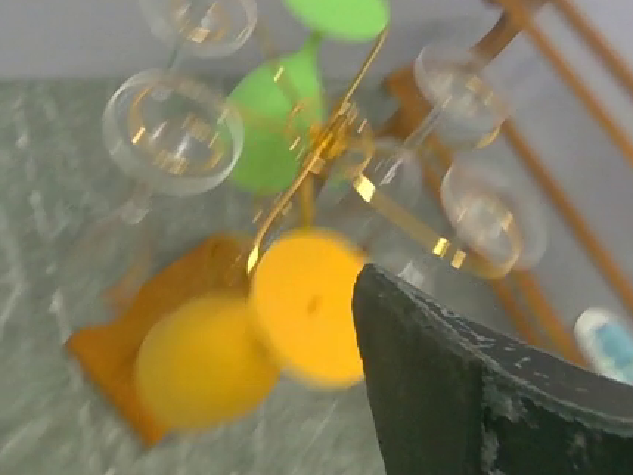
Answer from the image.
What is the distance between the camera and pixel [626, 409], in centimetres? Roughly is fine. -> About 7 centimetres
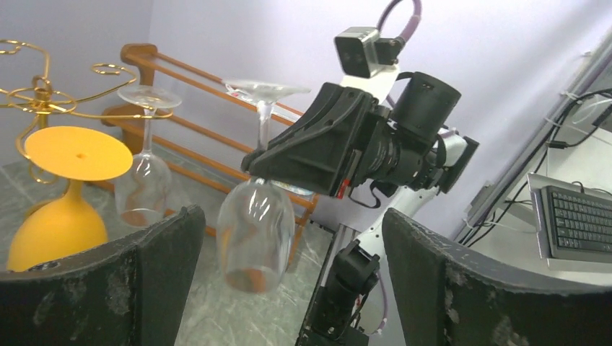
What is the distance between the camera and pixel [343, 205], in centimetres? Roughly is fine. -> About 90 centimetres
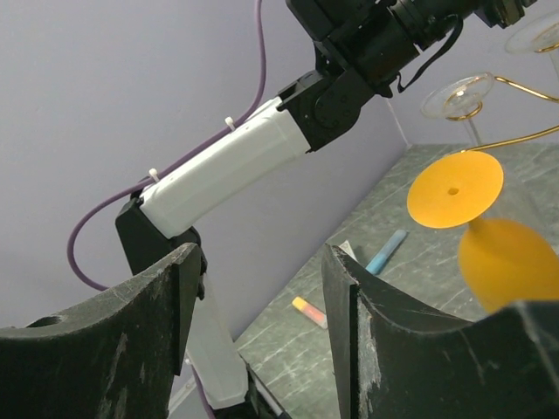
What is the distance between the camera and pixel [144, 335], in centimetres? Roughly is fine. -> About 9 centimetres
